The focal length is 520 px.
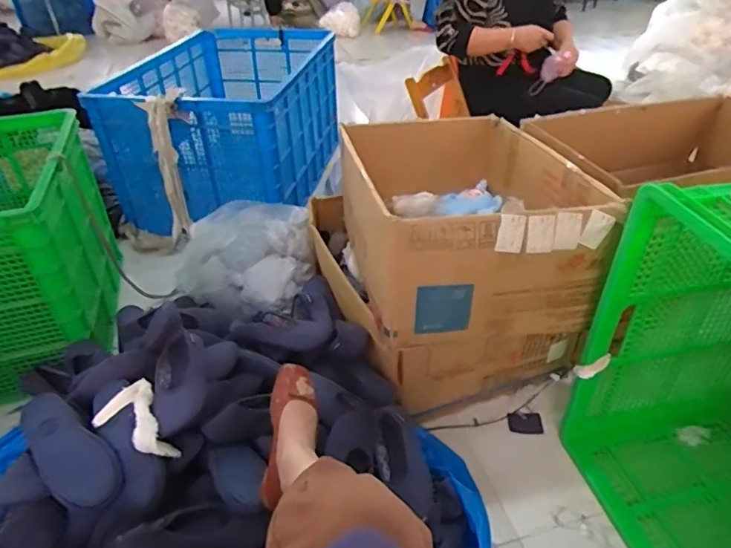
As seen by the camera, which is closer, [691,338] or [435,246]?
[435,246]

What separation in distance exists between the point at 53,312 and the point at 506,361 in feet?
3.67

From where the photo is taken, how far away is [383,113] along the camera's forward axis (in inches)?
87.01

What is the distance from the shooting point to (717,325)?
3.664ft

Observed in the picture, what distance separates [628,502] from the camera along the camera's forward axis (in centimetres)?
111.6

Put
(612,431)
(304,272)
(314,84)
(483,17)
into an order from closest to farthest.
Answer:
(612,431), (304,272), (483,17), (314,84)

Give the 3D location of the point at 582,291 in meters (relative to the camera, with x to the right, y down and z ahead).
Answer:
(0.439, 0.035, 1.061)

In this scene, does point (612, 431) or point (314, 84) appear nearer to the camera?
point (612, 431)

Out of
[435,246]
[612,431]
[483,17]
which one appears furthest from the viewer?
[483,17]

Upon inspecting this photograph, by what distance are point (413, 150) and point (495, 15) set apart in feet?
1.94

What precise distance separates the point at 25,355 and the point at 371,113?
5.099 ft

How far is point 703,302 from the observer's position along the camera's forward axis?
3.492 ft

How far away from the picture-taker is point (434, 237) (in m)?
0.94

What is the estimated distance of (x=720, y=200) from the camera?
32.30 inches

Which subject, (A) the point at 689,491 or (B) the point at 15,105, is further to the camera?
(B) the point at 15,105

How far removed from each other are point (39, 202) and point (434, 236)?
866 mm

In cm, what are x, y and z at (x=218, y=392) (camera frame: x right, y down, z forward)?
(-30.1, 24.3, 107.2)

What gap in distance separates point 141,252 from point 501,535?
156.6 centimetres

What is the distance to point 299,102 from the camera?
79.72 inches

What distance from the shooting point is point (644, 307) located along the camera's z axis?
103.3 cm

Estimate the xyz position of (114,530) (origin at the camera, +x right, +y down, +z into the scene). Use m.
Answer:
(-0.426, 0.436, 0.890)

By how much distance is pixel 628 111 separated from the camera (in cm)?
154.5

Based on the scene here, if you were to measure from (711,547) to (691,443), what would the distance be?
0.830 ft
